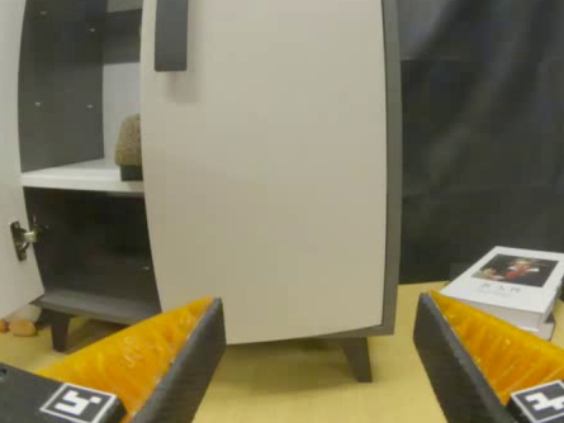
Measure the straight-line distance from pixel (465, 393) to pixel (493, 53). (in centimetres)
=> Straight line: 98.3 centimetres.
distance from camera to pixel (555, 379) (centimetres)?
=> About 8.3 centimetres from the camera.
Tell me: pixel (493, 53) or pixel (465, 393), which is nearer the camera?
=> It looks like pixel (465, 393) is nearer.
